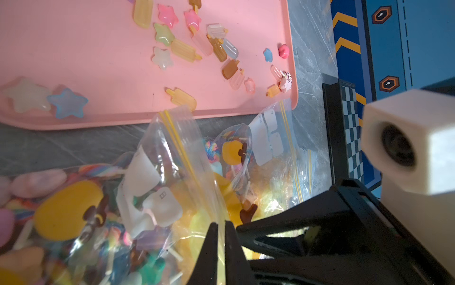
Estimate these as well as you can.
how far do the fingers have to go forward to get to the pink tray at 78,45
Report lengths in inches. 3.2 inches
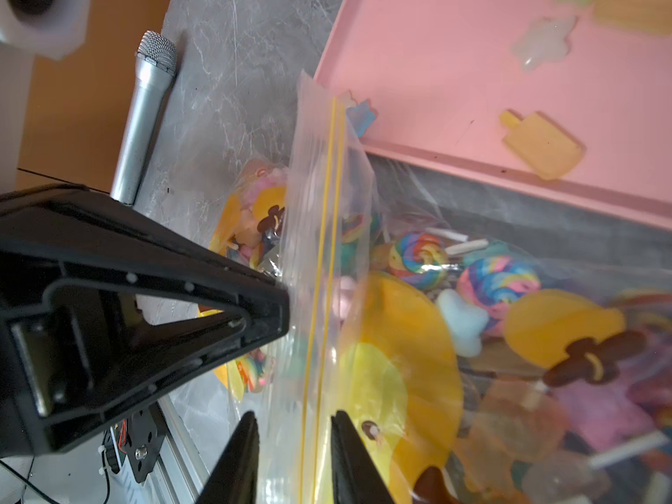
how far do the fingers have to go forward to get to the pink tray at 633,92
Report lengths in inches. 2.5 inches
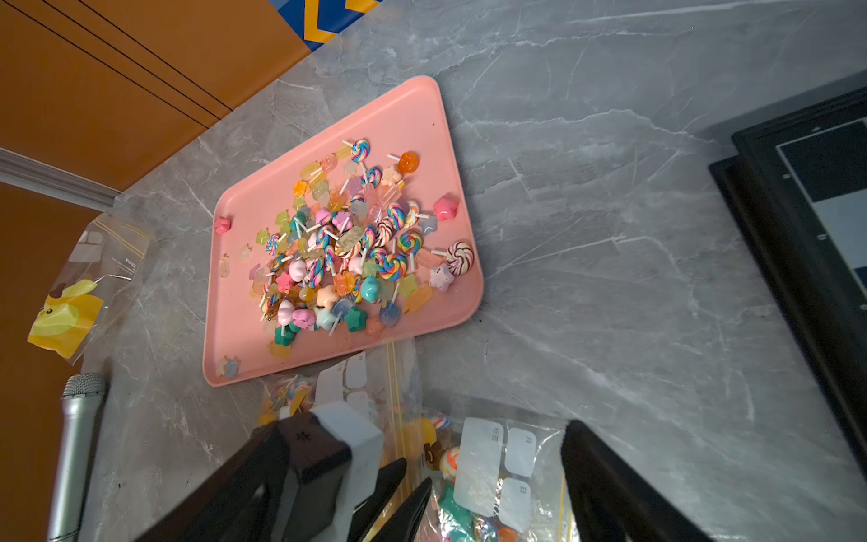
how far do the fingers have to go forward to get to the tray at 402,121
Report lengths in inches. 12.9 inches
